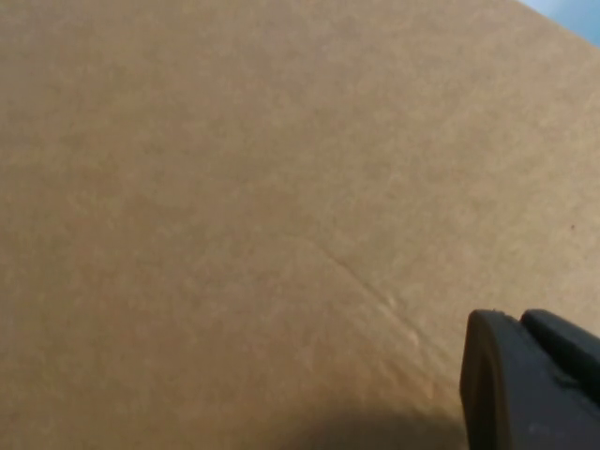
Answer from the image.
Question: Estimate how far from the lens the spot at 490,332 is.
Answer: Roughly 104 mm from the viewpoint.

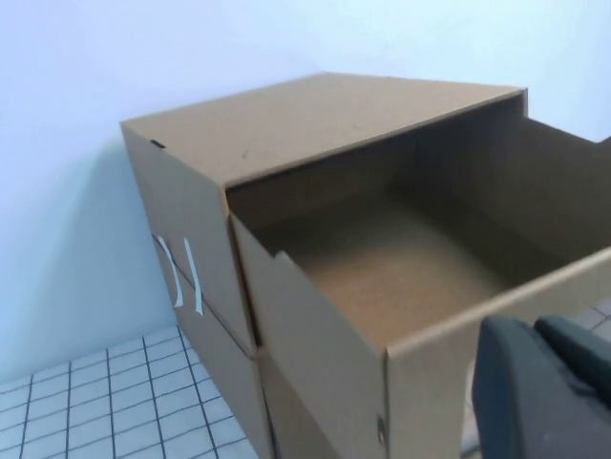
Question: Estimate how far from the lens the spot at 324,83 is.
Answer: Roughly 624 mm from the viewpoint.

